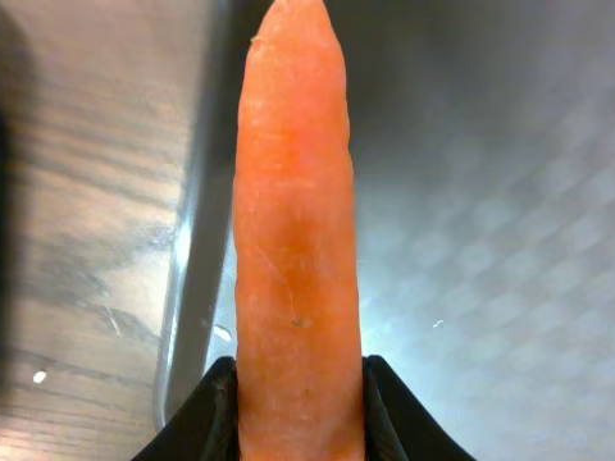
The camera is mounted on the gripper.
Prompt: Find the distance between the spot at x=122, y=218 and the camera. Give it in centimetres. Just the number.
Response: 14.8

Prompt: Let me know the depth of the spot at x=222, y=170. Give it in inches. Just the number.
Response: 5.6

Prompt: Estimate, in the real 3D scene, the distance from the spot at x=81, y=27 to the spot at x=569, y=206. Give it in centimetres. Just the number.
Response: 17.3

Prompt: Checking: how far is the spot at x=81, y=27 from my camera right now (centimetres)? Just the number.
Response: 13.0

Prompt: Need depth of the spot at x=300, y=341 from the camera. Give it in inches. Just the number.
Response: 3.0

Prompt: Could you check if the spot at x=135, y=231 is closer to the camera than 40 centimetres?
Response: Yes.

